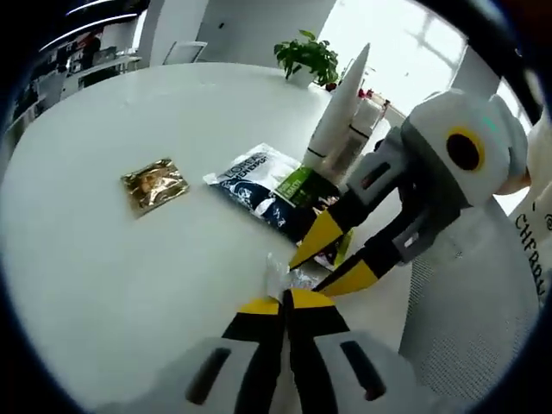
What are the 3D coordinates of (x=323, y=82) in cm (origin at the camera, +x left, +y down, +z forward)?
(-24.5, -70.9, 84.7)

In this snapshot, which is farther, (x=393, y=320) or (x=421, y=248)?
(x=393, y=320)

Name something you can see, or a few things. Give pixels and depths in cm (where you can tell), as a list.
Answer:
- green packet [300,187]: 20.7 cm
- dark blue-and-white pouch [253,179]: 18.9 cm
- small clear sachet [278,278]
- round white table [94,259]
- white tube [337,110]: 17.3 cm
- gold sachet [153,184]: 14.8 cm

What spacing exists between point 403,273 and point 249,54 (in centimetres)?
308.7

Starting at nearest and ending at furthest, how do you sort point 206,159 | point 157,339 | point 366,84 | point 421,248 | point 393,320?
1. point 157,339
2. point 421,248
3. point 393,320
4. point 206,159
5. point 366,84

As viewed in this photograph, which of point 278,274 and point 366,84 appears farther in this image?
point 366,84

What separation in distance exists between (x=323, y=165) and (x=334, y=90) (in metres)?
1.134

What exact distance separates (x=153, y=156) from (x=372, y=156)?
22.2cm

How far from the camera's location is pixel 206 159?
0.642 ft

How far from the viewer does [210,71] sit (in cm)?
58.2

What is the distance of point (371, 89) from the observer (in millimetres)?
1128

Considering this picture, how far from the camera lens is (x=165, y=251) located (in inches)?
4.49

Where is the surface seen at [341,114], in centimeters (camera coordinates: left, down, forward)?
(-6.8, -10.2, 17.5)

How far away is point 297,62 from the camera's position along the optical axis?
2.324ft

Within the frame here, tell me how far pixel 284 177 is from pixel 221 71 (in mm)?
751

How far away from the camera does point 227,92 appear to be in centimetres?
38.9

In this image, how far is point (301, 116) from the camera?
0.404 m

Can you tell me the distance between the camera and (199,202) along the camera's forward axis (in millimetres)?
154
